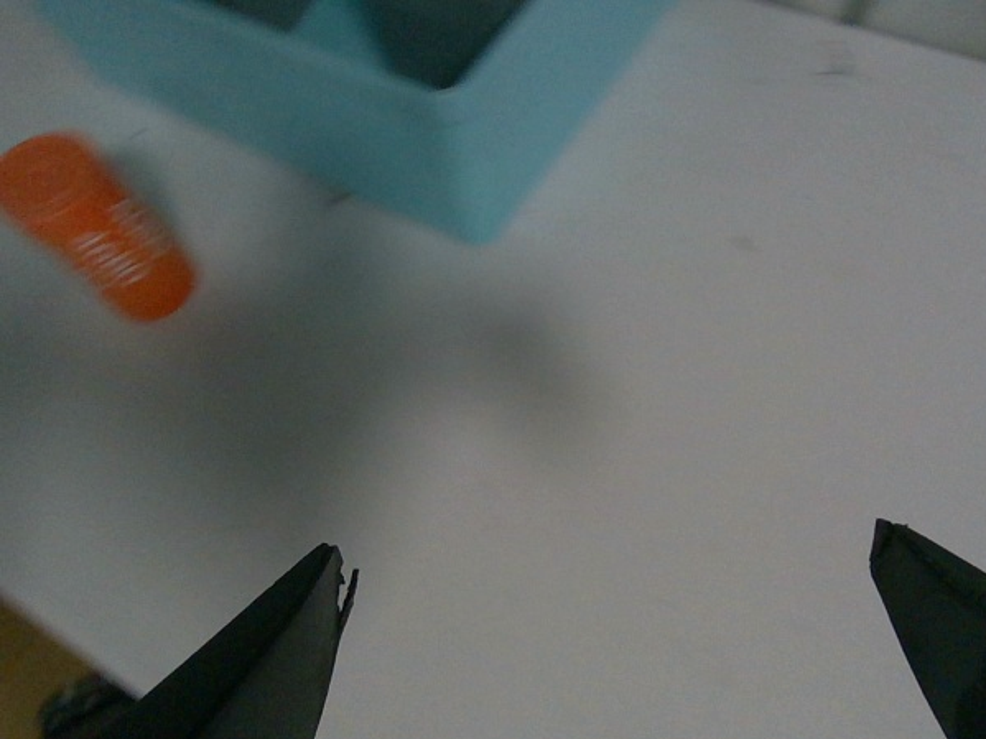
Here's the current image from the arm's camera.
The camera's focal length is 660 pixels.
Would the orange cylinder require a move to the left to line up with the stationary gripper? Return a boolean. -> false
Which way along the image's horizontal axis does the box at (430, 107) need to go to meet the orange cylinder? Reply with left or right. -> left
